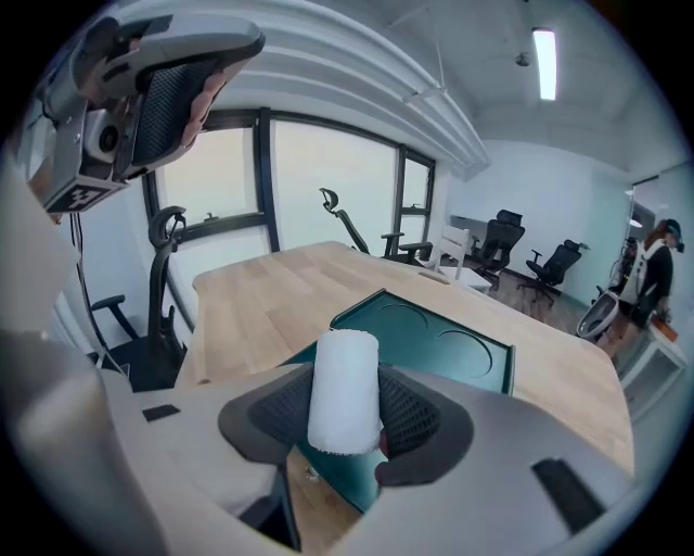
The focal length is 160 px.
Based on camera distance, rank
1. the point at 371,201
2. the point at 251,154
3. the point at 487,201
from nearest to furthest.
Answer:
the point at 251,154, the point at 371,201, the point at 487,201

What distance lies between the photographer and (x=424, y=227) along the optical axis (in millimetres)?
2714

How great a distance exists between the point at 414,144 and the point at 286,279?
2.270 metres

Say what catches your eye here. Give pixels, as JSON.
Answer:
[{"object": "white rolled cloth", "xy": [344, 382]}]

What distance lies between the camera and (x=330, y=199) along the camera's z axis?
50.53 inches

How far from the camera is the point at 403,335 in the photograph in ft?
0.748

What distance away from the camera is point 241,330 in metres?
0.319

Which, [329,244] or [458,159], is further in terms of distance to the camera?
[458,159]

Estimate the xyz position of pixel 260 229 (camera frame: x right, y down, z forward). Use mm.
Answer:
(-701, -409, 1171)

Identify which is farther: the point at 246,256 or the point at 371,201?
the point at 371,201

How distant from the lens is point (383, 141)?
1.521 metres

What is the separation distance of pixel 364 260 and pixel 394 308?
17.50 inches

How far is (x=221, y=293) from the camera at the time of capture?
0.452 metres

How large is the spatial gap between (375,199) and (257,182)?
51.70 inches

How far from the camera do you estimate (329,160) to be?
1.315 metres

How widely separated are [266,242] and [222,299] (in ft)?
3.086

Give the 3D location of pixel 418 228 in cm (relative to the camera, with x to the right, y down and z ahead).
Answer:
(121.0, -91.0, 262.4)

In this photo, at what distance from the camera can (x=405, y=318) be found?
26.0 centimetres
